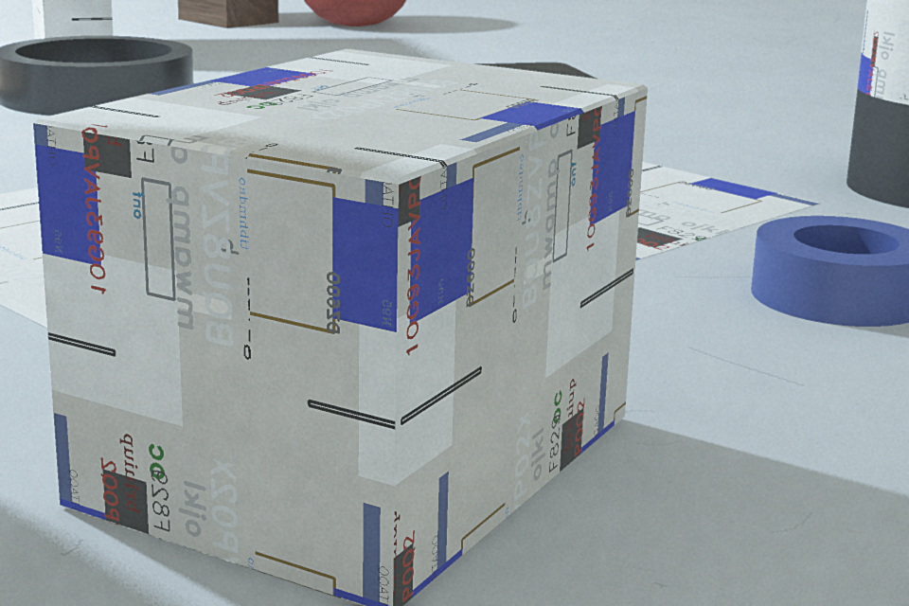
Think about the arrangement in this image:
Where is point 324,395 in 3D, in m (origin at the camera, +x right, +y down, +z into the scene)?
(-0.024, 0.017, 0.261)

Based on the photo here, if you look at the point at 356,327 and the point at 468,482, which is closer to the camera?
the point at 356,327

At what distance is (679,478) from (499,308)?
72 millimetres

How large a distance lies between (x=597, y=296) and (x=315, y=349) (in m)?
0.090

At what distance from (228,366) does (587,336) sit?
0.092 metres

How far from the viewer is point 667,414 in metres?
0.362

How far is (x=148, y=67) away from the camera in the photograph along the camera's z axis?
68.5cm

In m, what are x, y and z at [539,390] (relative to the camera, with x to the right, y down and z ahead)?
(0.018, 0.019, 0.308)

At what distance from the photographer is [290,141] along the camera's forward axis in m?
0.265

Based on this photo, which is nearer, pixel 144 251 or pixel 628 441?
pixel 144 251

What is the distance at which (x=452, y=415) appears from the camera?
0.273 meters

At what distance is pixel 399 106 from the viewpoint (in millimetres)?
299

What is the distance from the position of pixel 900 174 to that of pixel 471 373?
1.095ft

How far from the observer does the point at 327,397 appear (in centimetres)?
26.1

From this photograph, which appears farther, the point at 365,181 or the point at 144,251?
the point at 144,251

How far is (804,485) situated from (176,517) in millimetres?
140

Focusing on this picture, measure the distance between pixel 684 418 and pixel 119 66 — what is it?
40.8cm

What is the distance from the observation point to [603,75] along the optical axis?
0.825 m

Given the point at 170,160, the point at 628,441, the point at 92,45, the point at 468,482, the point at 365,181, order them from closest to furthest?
the point at 365,181 → the point at 170,160 → the point at 468,482 → the point at 628,441 → the point at 92,45

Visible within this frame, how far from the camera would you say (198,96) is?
30.4cm

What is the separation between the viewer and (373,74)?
0.334 metres

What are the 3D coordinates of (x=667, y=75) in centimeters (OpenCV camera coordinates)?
(12.2, -13.1, 83.0)

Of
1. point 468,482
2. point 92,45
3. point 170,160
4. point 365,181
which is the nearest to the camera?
point 365,181
